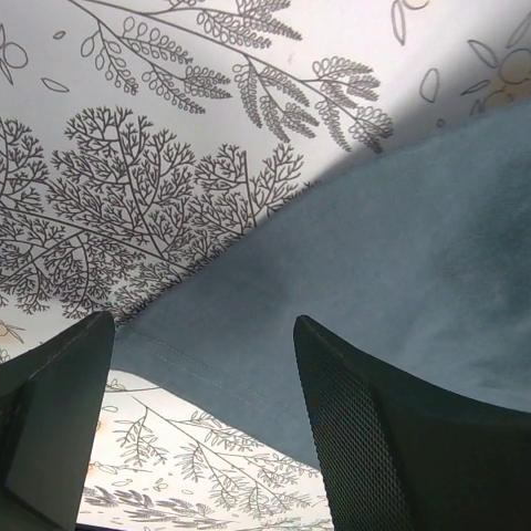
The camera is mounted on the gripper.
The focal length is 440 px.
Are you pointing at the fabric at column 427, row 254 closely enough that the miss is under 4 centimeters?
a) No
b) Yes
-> a
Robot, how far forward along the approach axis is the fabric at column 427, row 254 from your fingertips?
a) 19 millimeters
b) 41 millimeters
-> a
